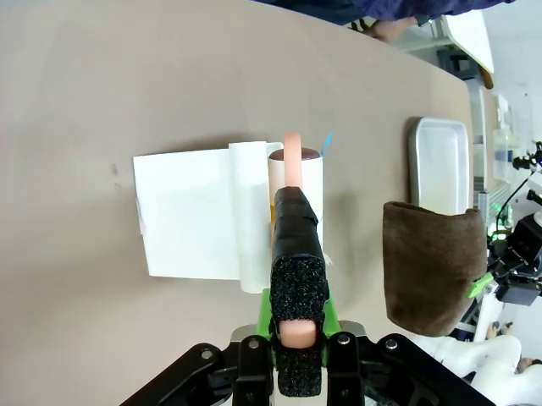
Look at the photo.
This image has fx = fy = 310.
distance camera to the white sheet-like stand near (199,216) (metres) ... 0.229
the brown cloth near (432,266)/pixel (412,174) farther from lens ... pixel (412,174)
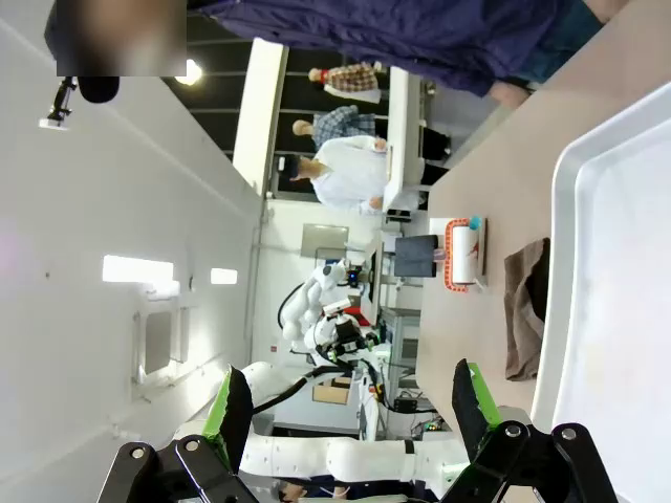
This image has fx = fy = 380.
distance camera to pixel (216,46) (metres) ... 5.663
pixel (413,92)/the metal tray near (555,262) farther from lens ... pixel (413,92)
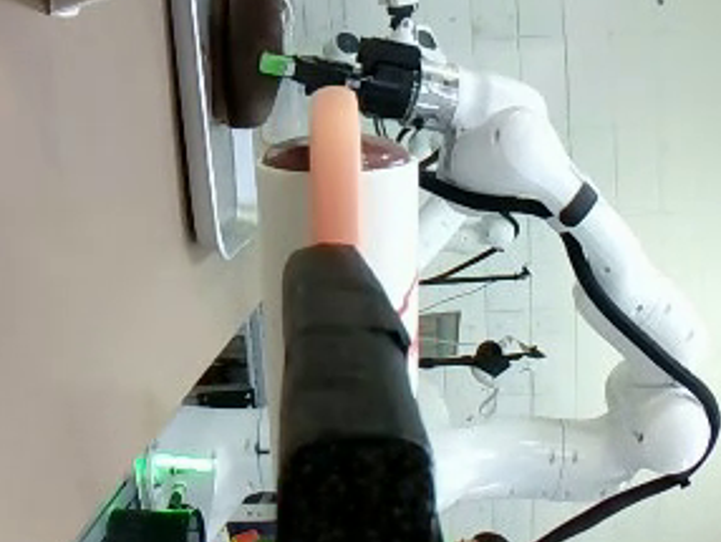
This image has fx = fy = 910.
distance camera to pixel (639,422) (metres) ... 1.082
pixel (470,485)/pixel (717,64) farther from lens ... pixel (717,64)
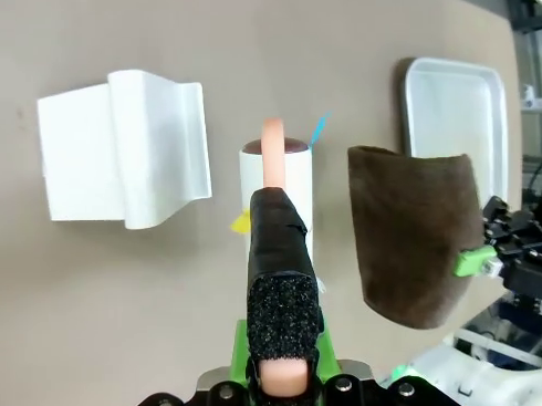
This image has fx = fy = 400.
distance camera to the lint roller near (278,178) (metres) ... 0.188
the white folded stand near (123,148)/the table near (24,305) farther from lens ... table
